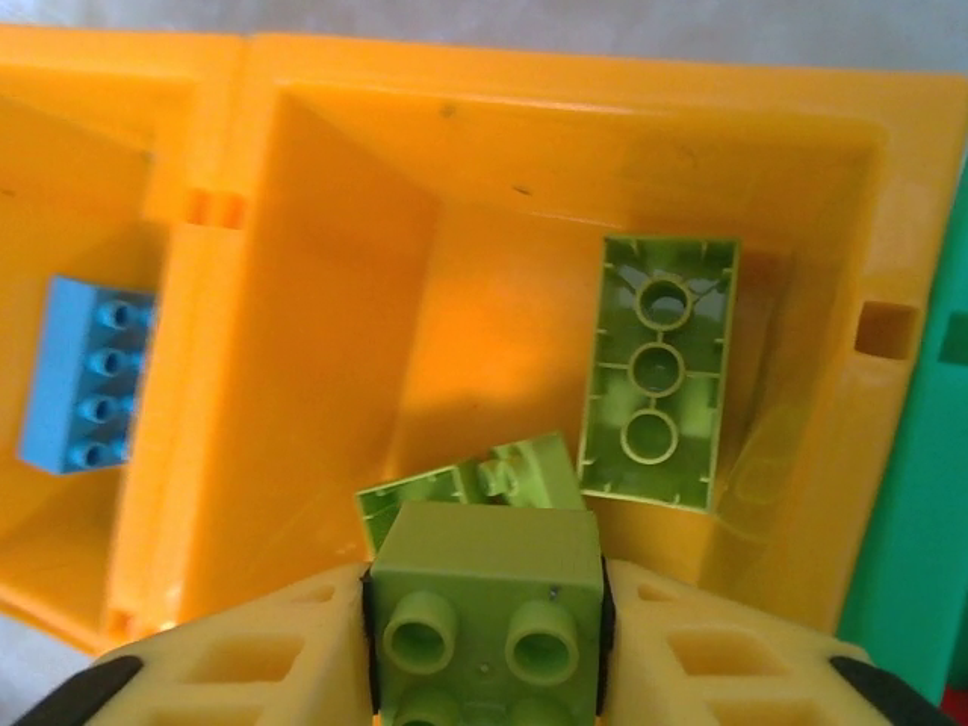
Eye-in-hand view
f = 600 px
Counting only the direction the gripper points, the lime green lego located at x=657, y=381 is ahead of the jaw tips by 2.3 inches.
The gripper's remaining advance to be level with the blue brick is 4.2 inches.
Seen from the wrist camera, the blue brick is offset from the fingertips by 5.1 inches left.
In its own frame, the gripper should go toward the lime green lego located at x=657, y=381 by 1.6 inches right and 0.3 inches up.
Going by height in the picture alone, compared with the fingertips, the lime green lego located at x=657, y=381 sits higher.
